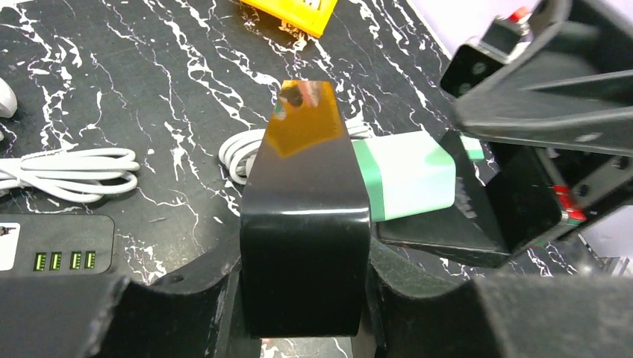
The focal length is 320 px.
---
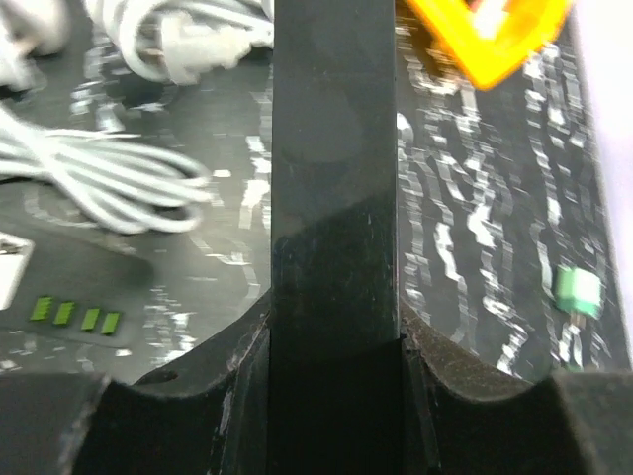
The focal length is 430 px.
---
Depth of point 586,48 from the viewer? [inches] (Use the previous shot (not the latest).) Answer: 5.5 in
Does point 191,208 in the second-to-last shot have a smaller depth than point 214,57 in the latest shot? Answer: no
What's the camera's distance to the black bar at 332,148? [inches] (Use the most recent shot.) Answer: 4.0 in
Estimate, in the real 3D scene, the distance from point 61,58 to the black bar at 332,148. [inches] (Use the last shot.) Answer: 8.9 in
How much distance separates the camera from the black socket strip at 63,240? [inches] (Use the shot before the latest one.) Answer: 9.7 in
